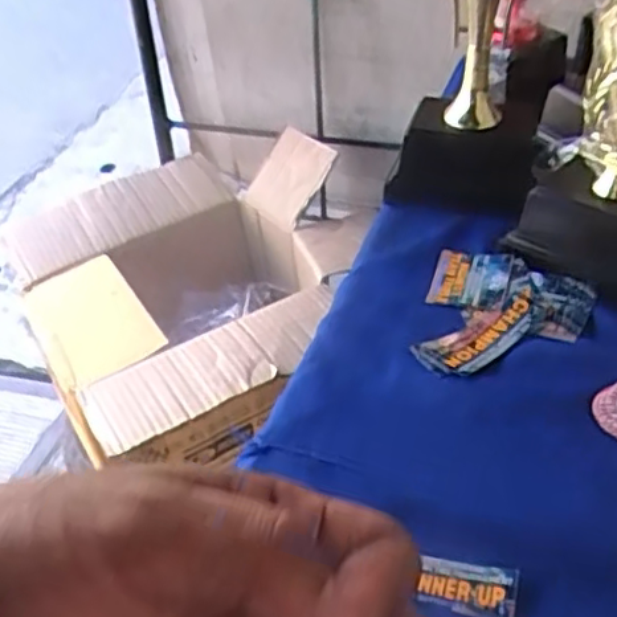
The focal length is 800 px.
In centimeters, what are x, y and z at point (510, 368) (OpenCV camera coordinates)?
(12.4, 3.7, 48.7)

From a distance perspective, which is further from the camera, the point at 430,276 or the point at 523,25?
the point at 523,25

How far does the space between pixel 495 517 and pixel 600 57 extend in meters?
0.298

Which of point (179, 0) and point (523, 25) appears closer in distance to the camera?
point (523, 25)

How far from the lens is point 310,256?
2.868ft

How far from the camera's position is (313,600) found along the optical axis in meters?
0.170

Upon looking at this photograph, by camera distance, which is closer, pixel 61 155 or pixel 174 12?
pixel 174 12

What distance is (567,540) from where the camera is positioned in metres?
0.392

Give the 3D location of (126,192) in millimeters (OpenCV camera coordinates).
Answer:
(-216, -137, 957)

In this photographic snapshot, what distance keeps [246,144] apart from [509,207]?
0.508 metres

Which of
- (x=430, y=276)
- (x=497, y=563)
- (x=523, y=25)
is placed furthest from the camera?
(x=523, y=25)

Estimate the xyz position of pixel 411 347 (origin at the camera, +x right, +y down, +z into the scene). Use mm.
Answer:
(65, 25, 506)

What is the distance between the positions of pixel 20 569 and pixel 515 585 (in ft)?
0.880

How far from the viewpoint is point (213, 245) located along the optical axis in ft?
3.223

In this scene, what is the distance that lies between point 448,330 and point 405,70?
0.486 m

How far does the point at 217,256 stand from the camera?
97.9 cm

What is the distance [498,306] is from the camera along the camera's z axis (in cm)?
52.9

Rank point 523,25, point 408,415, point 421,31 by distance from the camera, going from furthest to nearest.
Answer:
point 421,31, point 523,25, point 408,415

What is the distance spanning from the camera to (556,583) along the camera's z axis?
14.76 inches

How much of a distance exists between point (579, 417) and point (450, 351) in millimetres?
88

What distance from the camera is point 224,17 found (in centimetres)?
93.4

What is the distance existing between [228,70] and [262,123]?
7.4cm

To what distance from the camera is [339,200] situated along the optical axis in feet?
3.464
